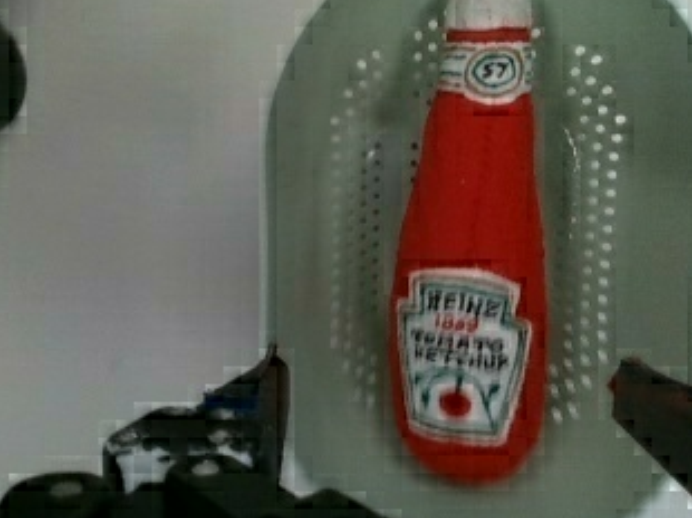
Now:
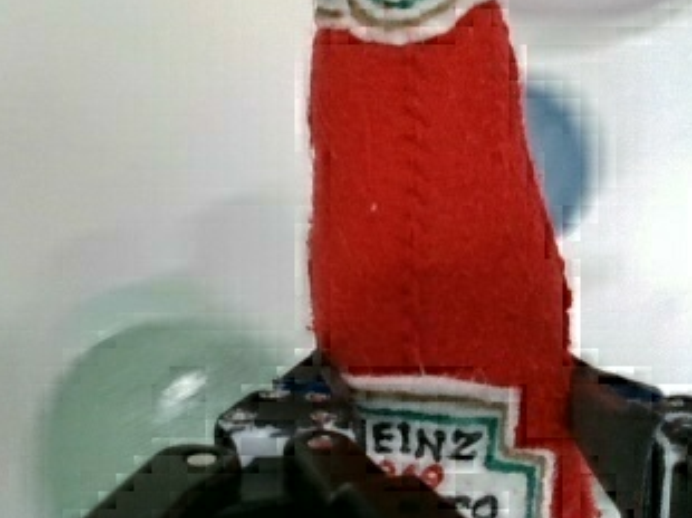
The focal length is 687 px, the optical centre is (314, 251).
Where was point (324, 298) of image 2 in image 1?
moved
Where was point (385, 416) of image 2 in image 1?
moved
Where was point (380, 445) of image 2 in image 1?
moved
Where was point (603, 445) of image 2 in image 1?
on the gripper
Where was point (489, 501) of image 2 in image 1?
moved
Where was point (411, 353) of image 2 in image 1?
moved
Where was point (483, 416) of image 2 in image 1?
moved
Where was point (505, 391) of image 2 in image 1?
moved
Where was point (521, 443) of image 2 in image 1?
moved
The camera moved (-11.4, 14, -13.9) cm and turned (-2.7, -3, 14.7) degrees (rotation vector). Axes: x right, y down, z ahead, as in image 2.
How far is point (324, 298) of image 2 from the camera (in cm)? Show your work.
In image 1: it moved, so can't triangulate
Estimated depth: about 14.9 cm
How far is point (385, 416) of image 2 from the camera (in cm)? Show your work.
In image 1: it moved, so can't triangulate
Estimated depth: about 14.3 cm
